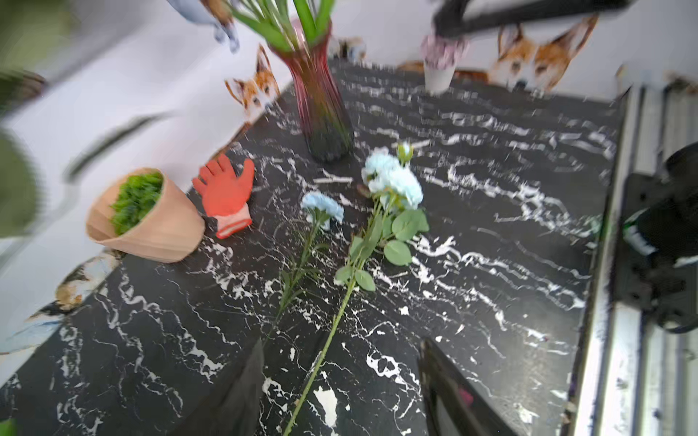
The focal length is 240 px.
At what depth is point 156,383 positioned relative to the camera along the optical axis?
0.358 metres

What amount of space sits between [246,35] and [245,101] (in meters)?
0.135

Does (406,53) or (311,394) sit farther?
(406,53)

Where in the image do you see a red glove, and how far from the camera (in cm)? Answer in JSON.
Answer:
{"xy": [227, 193], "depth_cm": 49.0}

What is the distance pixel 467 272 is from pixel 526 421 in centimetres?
15.7

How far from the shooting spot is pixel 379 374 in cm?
31.0

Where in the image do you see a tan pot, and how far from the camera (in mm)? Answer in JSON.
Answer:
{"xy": [150, 222], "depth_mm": 366}

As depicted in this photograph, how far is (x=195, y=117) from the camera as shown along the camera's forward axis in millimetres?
541

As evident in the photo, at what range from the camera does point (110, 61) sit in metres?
0.403

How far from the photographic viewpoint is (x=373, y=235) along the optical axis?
35.5 cm

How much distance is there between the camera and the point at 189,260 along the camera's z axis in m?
0.452

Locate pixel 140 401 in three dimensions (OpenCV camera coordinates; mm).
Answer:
(-288, 254, 349)

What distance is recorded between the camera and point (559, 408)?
263 mm

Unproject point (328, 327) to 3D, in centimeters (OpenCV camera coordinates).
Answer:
(-2.0, 15.3, 34.9)

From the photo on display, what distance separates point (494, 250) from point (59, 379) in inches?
27.76

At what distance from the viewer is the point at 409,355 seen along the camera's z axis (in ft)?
1.027

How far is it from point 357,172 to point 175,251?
35.1 centimetres

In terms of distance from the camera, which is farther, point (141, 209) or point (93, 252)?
point (93, 252)

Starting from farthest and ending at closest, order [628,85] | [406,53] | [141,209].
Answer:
[406,53]
[628,85]
[141,209]
